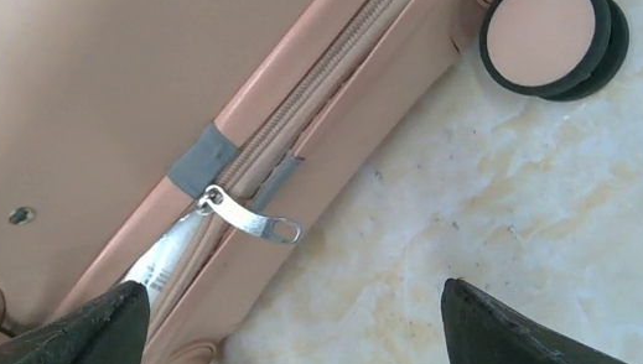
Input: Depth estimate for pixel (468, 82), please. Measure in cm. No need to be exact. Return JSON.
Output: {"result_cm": 31}
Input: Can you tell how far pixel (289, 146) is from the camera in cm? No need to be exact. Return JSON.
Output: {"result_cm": 24}
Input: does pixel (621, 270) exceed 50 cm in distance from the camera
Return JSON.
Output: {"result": false}
